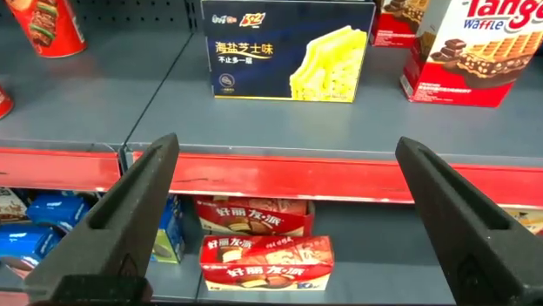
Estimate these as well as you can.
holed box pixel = no holed box visible
